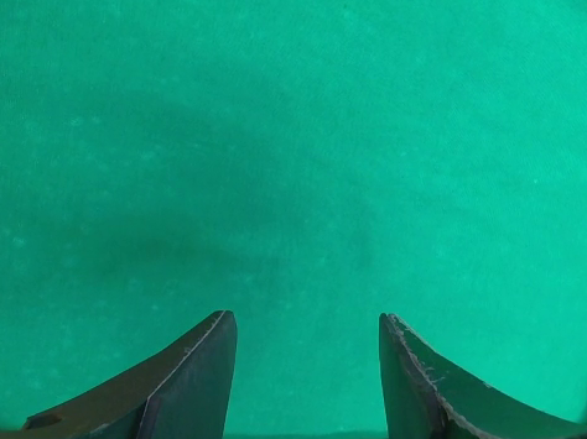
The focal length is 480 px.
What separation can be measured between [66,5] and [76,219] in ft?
0.21

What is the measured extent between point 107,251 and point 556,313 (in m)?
0.24

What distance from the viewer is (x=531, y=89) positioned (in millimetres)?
216

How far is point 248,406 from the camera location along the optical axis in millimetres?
204

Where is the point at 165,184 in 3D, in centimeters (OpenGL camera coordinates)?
(-4.4, 1.2, -17.0)

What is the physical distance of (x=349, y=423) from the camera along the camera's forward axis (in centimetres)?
22.6

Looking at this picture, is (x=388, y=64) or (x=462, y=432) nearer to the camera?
(x=462, y=432)

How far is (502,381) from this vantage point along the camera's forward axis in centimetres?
25.9

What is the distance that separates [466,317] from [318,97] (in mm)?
134

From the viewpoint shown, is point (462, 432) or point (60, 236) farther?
point (60, 236)

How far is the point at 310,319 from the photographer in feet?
0.67

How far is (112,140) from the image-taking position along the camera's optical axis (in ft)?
0.53

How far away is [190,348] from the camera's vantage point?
10.9 centimetres

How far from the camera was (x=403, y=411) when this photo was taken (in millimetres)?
98

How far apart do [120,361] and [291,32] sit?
0.13 metres

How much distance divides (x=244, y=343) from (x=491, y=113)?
0.480ft

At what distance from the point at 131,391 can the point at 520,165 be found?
0.667 ft

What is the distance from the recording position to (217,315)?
0.14m

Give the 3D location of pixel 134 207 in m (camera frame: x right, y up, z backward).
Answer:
(-0.054, 0.004, -0.168)

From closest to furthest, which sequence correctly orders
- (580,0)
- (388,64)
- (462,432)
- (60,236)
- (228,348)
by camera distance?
(462,432)
(228,348)
(60,236)
(388,64)
(580,0)

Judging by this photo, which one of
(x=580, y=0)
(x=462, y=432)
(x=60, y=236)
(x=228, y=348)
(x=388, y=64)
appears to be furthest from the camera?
(x=580, y=0)

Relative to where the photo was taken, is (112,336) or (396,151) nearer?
(112,336)

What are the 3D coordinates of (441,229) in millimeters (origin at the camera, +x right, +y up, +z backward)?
(68, -5, -217)
